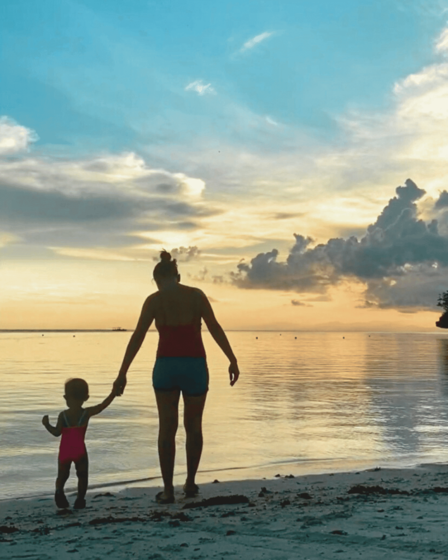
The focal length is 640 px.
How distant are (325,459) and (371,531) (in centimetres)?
526

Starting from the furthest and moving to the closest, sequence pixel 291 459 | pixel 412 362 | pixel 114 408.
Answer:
pixel 412 362
pixel 114 408
pixel 291 459

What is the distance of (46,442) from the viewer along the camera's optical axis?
37.0ft

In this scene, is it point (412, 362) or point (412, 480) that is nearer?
point (412, 480)

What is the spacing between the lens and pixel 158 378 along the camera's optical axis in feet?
20.8

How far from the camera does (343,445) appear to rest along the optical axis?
11.0 metres

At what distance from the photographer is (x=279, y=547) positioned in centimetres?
440

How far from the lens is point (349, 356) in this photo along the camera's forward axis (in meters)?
51.6

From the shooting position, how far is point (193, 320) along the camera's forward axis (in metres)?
6.46

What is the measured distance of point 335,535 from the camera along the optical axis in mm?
4648

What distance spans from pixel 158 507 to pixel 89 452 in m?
4.45

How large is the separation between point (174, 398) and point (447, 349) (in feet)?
221

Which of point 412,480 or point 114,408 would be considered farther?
point 114,408

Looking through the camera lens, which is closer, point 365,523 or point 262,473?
point 365,523

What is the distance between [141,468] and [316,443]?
3.47m

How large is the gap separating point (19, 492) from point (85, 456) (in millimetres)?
2074

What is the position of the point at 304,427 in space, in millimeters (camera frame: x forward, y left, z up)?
(13117, -1647, -3019)

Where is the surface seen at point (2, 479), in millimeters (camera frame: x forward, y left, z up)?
(8398, 2905, -2614)

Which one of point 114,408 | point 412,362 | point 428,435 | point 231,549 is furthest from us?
point 412,362

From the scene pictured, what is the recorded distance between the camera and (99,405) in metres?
6.14

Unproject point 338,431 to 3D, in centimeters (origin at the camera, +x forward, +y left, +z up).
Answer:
(1257, -224, -298)

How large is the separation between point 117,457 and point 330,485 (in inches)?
151

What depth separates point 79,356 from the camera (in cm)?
4694
